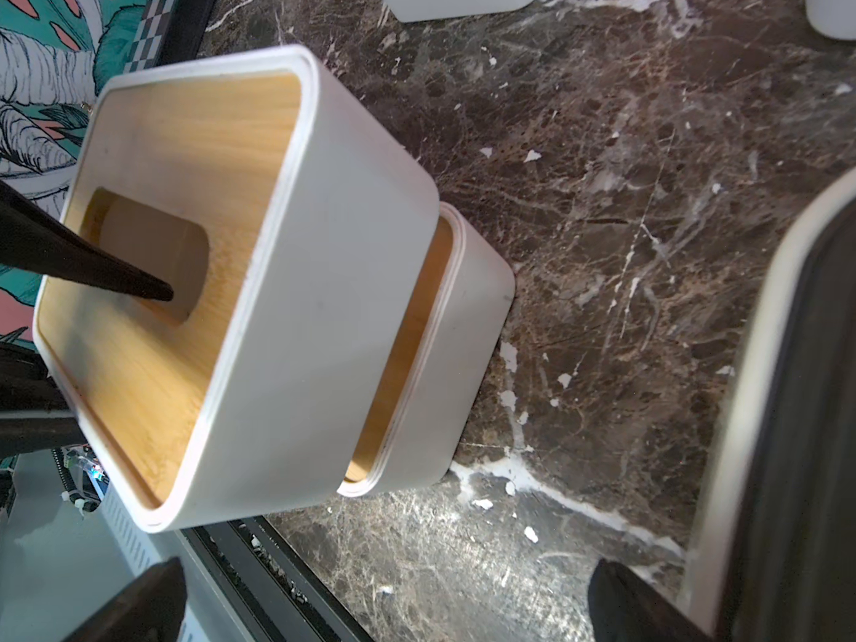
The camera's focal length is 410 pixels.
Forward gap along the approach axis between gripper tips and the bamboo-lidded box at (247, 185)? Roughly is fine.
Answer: 5 centimetres
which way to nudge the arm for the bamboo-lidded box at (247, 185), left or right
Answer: left
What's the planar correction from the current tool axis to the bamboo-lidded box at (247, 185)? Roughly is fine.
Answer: 4 centimetres left / 7 centimetres up
